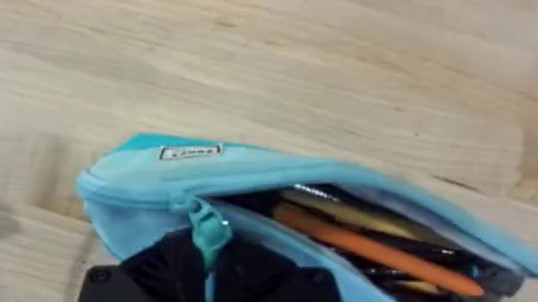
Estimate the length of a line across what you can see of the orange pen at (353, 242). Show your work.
True size ≈ 11.7 cm
Edge pixels: (274, 210), (481, 294)
Size in the image = √((481 − 274)² + (294 − 210)²) = 223 px
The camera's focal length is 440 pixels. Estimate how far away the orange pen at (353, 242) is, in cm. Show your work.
Distance = focal length × true size / size in the image = 440 × 11.7 / 223 = 23.1 cm
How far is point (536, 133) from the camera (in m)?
0.273
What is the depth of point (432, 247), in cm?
23.2
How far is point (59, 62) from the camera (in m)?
0.281
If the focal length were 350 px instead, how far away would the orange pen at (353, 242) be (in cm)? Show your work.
Distance = focal length × true size / size in the image = 350 × 11.7 / 223 = 18.4 cm
